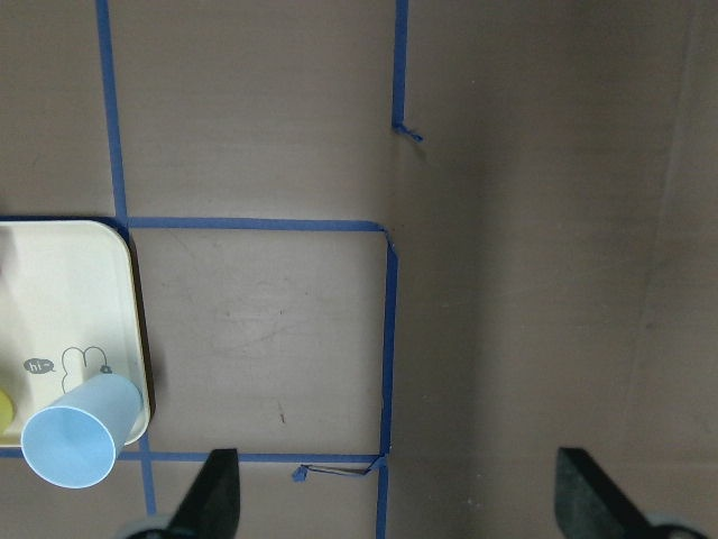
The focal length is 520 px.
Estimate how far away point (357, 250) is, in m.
0.470
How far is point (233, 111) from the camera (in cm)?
43.8
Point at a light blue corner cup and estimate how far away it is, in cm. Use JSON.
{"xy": [73, 440], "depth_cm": 47.2}
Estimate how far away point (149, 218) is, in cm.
46.1
